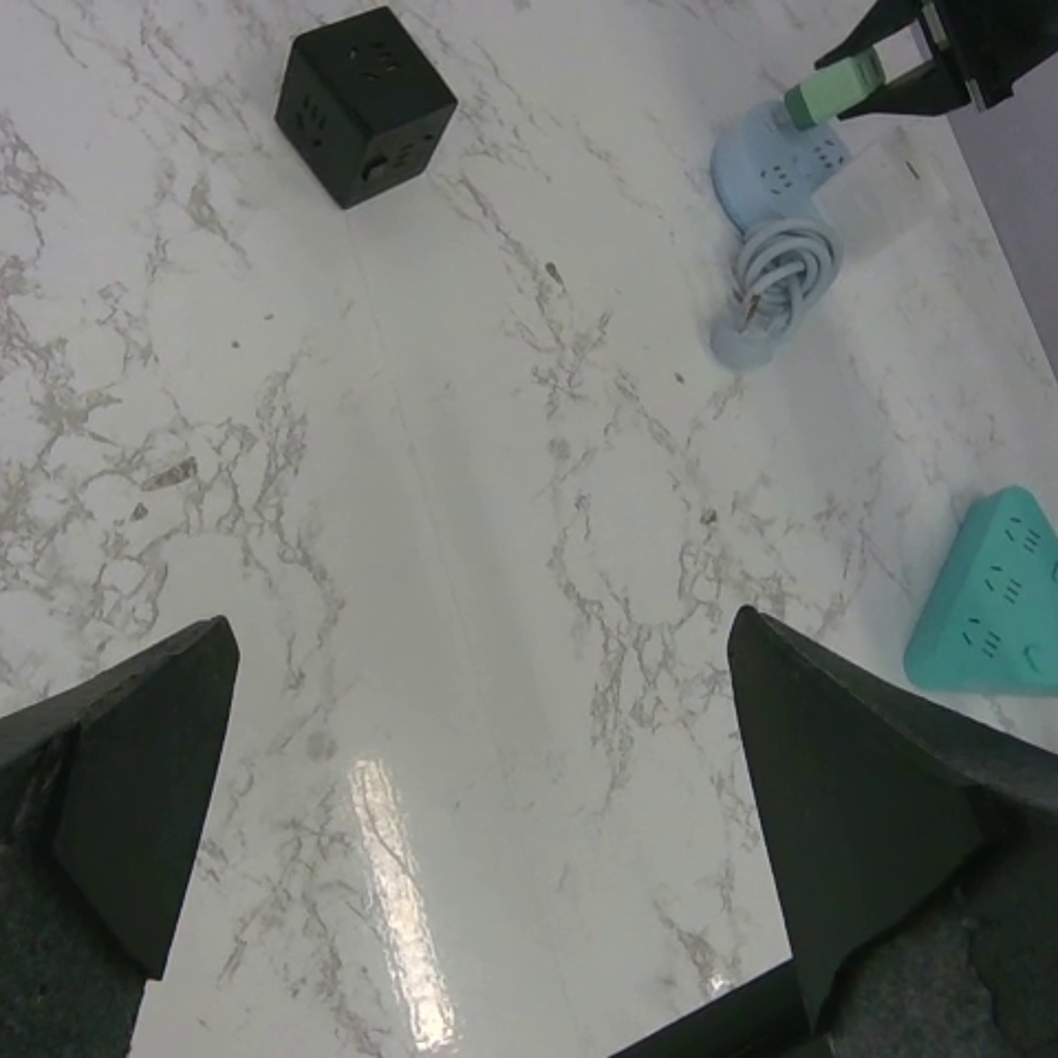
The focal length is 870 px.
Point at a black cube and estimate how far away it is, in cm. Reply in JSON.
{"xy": [366, 109], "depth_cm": 39.6}
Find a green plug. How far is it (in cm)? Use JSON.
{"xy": [840, 87], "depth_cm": 49.6}
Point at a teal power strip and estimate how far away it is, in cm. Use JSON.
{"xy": [1012, 622], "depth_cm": 50.2}
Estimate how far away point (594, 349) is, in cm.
48.3
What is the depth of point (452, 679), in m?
0.402
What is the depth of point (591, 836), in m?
0.408
